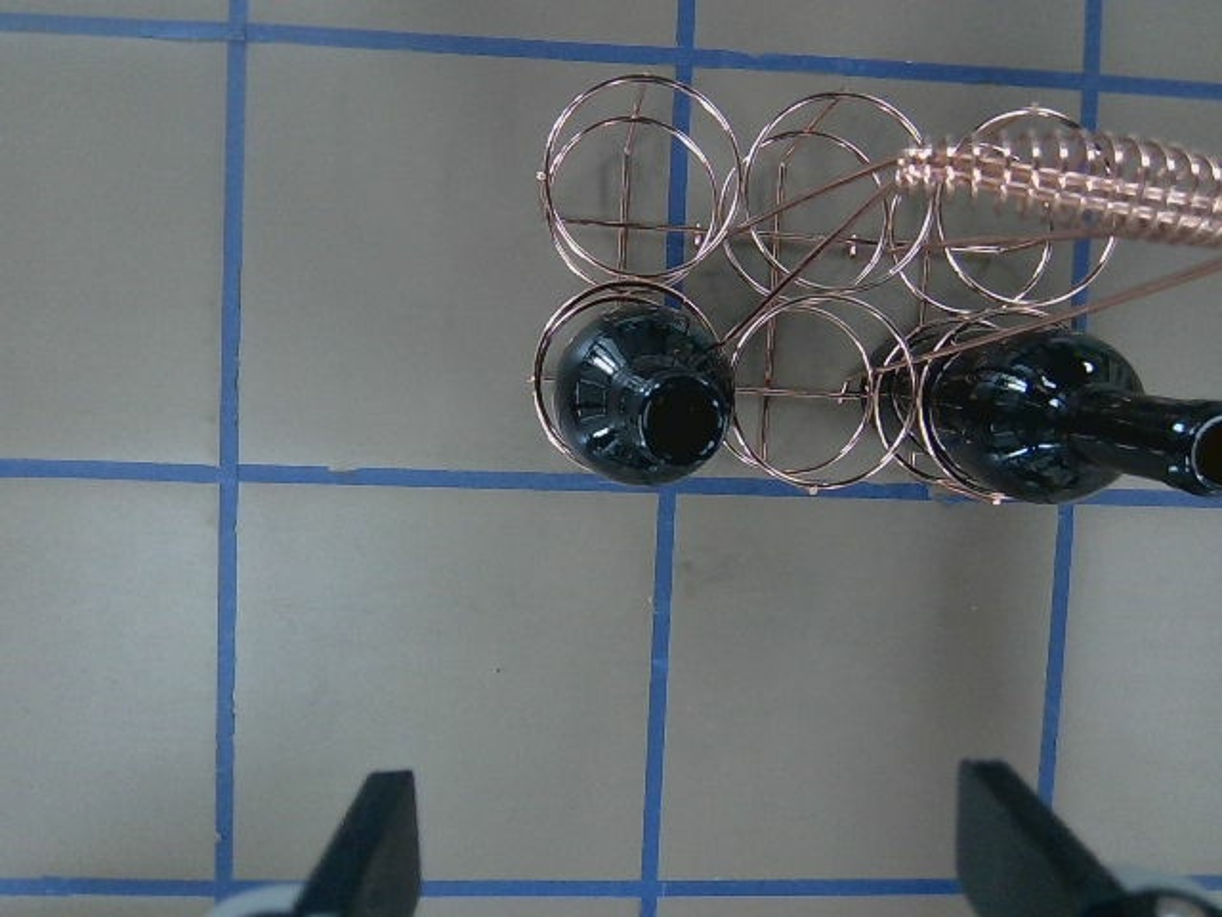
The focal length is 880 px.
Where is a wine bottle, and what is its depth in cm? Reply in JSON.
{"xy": [634, 396], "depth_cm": 26.5}
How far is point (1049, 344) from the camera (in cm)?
34.7
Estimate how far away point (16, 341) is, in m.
0.47
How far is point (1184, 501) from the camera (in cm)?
52.2
